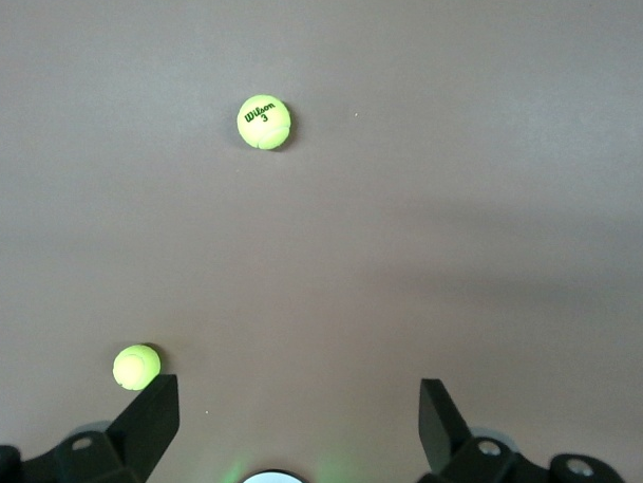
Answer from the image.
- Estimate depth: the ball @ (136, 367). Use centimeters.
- 61.0 centimeters
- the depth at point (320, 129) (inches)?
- 22.4 inches
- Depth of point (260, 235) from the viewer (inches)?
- 23.9 inches
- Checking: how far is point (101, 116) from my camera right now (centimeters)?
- 58.2 centimeters
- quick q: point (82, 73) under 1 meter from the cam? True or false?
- True
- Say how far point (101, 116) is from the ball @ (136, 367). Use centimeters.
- 36.8 centimeters
